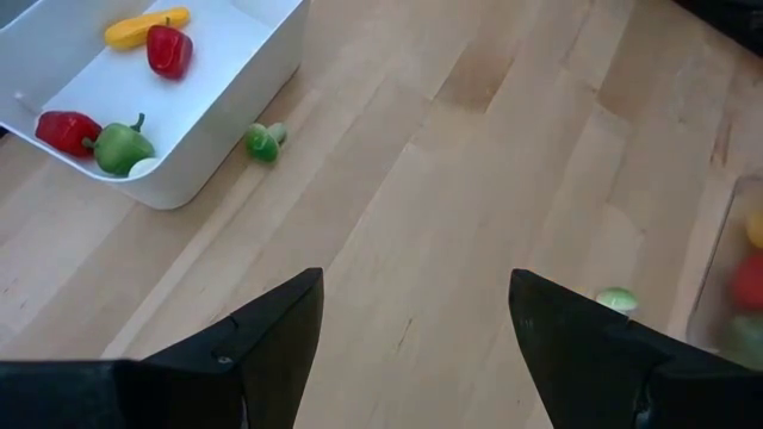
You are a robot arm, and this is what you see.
The sideways direction that takes the gripper away from the yellow pepper at (125, 35) is right.
The position of the yellow pepper at (125, 35), relative to the white bin at (64, 73) in the camera's left/right, up/down and forward/back directions, is 3.7 centimeters right, 3.3 centimeters up and 1.0 centimeters forward.
